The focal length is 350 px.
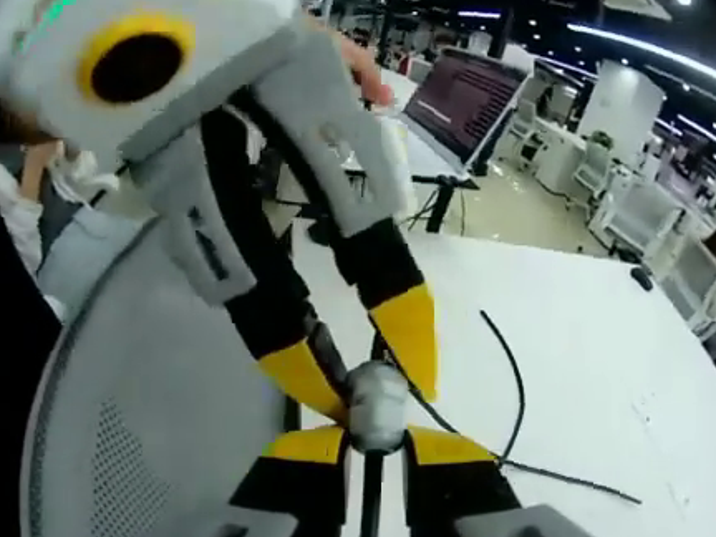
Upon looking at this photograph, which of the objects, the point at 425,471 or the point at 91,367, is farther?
the point at 91,367

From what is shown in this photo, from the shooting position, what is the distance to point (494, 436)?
0.38 m

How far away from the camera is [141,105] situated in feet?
0.21

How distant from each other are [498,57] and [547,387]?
66.9cm

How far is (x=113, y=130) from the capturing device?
2.67 inches

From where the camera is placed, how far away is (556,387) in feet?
1.51

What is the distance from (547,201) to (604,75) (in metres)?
3.25

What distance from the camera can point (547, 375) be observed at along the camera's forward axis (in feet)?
1.57

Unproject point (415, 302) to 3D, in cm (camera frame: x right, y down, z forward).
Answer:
(1.7, 1.0, 10.4)

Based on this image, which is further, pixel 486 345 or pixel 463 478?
pixel 486 345

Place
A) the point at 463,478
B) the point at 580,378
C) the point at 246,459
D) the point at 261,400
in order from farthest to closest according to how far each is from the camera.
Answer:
the point at 580,378 > the point at 261,400 > the point at 246,459 > the point at 463,478

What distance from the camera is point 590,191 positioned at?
11.545ft

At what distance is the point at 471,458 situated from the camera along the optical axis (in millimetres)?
83

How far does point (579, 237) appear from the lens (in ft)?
10.41

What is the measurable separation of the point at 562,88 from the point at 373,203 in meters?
6.82

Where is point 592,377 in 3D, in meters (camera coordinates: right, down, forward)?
(0.407, 0.191, 0.490)

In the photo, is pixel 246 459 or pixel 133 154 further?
pixel 246 459

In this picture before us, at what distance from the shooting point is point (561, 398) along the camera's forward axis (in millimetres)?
444

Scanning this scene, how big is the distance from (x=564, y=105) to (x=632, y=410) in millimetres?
6388

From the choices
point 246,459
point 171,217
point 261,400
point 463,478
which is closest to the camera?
point 463,478

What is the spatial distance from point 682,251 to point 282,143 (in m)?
2.70

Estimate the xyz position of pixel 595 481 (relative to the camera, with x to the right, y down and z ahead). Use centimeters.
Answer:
(32.2, 29.5, 33.1)

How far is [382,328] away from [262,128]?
0.07 meters
